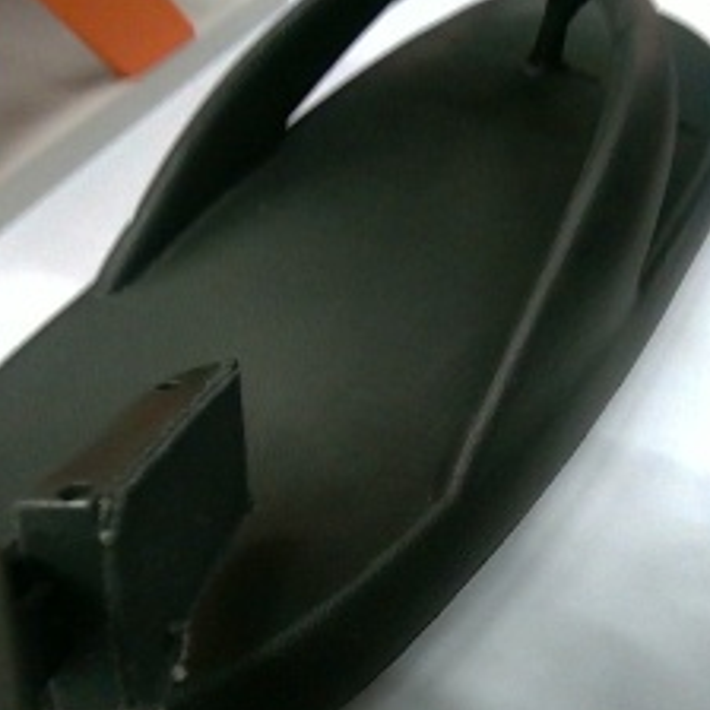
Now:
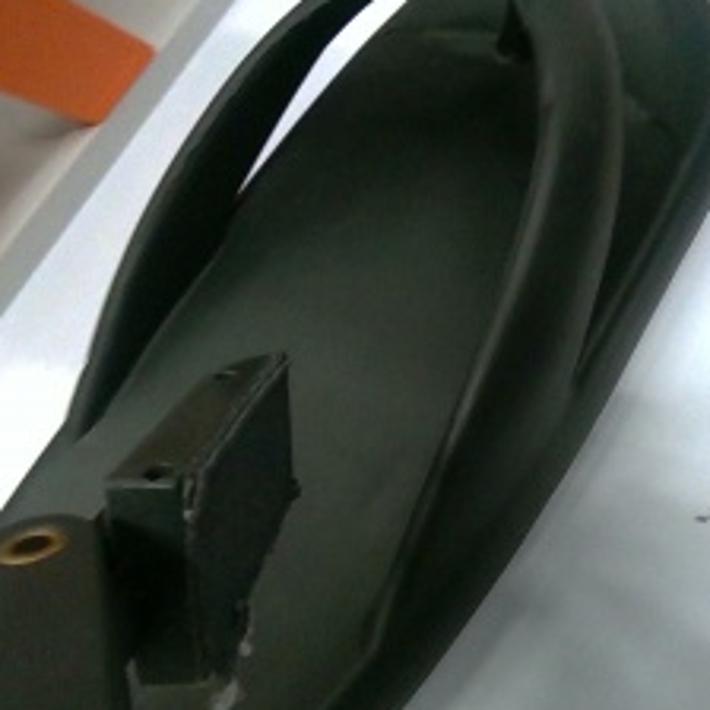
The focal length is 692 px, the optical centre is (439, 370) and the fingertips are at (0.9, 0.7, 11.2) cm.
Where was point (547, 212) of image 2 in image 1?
[619, 141]
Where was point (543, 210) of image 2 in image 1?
[616, 139]
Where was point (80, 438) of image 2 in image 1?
[112, 294]
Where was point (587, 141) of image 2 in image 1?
[653, 93]
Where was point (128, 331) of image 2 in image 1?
[172, 209]
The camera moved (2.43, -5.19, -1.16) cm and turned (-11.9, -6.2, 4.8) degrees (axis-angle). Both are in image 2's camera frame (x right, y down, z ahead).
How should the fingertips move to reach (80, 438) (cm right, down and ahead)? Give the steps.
Same point in image 1: (112, 294)
Lens distortion: small
Without the rotation = (112, 294) rotated by (11.9, 6.2, -4.8) degrees = (177, 175)
Parallax in y = 175 - 438 = -263 px
Pixels from centre = 175 - 370 = -195 px
Depth = (focal length * move down - pixels from centre * move ahead) / parallax = (692 * (-5.19) - (-195) * (-1.16)) / (-263) = (-3591.48 - 226.2) / (-263) = -3817.68 / (-263) = 14.5 cm
Right of the camera = (x - centre x) * depth / focal length = (80 - 439) * 14.5 / 692 = -7.5 cm
Down from the camera = (y - centre y) * depth / focal length = (438 - 370) * 14.5 / 692 = 1.4 cm
From the fingertips = (right, down, depth) - fingertips = (-7.5, 1.4, 14.5) - (0.9, 0.7, 11.2) = (-8.4, 0.7, 3.3) cm
Between the fingers? no
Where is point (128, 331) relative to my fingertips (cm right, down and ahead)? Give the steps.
Same point in image 1: (172, 209)
Lens distortion: small
Without the rotation = (172, 209) rotated by (11.9, 6.2, -4.8) degrees = (221, 78)
Parallax in y = 78 - 331 = -253 px
Pixels from centre = 78 - 370 = -292 px
Depth = (focal length * move down - pixels from centre * move ahead) / parallax = (692 * (-5.19) - (-292) * (-1.16)) / (-253) = (-3591.48 - 338.72) / (-253) = -3930.2 / (-253) = 15.5 cm
Right of the camera = (x - centre x) * depth / focal length = (128 - 439) * 15.5 / 692 = -7.0 cm
Down from the camera = (y - centre y) * depth / focal length = (331 - 370) * 15.5 / 692 = -0.9 cm
From the fingertips = (right, down, depth) - fingertips = (-7.0, -0.9, 15.5) - (0.9, 0.7, 11.2) = (-7.9, -1.6, 4.3) cm
Between the fingers? no
